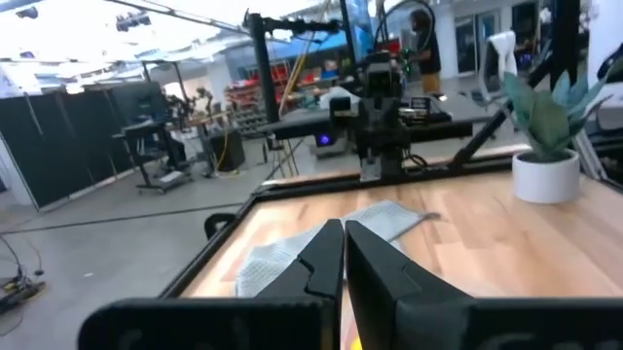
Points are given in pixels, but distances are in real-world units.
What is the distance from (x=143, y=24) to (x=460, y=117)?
520.5 centimetres

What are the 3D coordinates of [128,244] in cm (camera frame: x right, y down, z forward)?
(-161.6, 57.8, 271.3)

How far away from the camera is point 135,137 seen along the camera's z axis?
4034 millimetres

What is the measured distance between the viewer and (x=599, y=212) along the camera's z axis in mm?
507

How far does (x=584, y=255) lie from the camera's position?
1.369 feet

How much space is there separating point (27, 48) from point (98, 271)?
3875 millimetres

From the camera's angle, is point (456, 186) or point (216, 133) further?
point (216, 133)

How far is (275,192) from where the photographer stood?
85.8 cm

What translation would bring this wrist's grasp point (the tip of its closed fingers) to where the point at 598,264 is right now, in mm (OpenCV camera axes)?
(351, 92, 287)

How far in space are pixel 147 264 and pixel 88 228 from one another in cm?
152.2

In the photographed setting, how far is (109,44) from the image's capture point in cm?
473.4

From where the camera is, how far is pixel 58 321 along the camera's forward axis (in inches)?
73.23

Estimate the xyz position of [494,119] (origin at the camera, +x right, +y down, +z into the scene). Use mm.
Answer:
(408, -134, 712)

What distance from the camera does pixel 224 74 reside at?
16.021 ft

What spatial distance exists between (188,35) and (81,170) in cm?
248.4

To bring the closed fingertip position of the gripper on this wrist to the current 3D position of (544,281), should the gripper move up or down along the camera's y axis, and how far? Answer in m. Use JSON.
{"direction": "down", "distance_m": 0.109}

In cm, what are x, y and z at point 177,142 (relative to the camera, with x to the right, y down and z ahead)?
(-186.0, -48.4, 427.7)

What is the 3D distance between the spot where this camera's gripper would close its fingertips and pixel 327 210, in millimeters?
617

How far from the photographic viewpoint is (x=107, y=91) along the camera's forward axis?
4.267 m

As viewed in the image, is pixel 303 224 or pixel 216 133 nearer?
pixel 303 224

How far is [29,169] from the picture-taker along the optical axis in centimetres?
387.1

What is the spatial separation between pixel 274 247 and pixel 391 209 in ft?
0.828

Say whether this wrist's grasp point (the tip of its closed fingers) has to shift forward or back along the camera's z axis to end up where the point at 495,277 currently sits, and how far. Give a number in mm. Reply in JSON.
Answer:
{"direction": "forward", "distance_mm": 301}

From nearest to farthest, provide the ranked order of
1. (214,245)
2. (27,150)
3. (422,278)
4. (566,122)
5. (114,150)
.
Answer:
1. (422,278)
2. (566,122)
3. (214,245)
4. (27,150)
5. (114,150)

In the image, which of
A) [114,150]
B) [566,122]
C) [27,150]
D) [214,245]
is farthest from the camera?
[114,150]

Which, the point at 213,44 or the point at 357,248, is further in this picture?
the point at 213,44

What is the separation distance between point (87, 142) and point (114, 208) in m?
1.275
